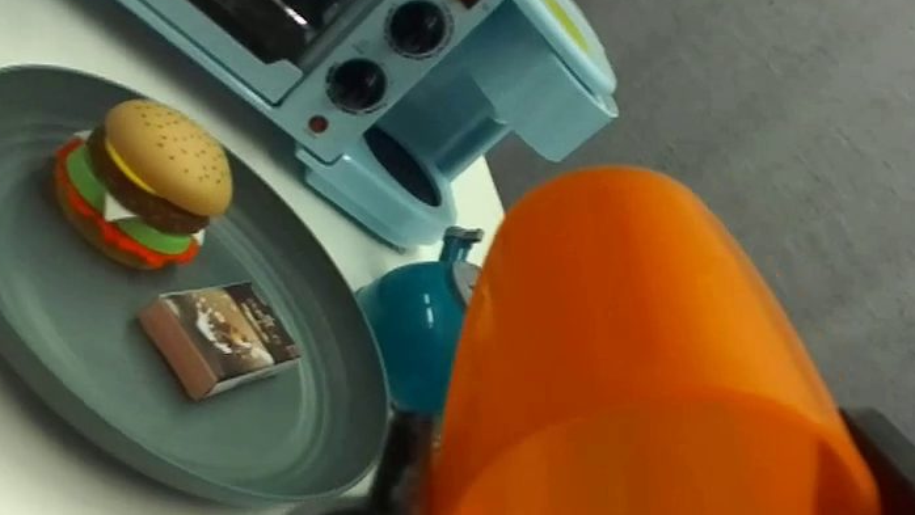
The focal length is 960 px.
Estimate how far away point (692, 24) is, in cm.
144.9
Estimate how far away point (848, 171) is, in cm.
121.6
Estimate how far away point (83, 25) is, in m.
0.576
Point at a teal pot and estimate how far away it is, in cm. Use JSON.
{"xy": [414, 330], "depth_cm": 59.6}
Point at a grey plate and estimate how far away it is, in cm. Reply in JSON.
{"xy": [36, 290], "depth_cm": 40.4}
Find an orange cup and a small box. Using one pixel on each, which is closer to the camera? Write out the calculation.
Orange cup: at (624, 303), depth ≈ 15.7 cm
Small box: at (219, 337), depth ≈ 44.6 cm
Depths: 15.7 < 44.6
Answer: orange cup
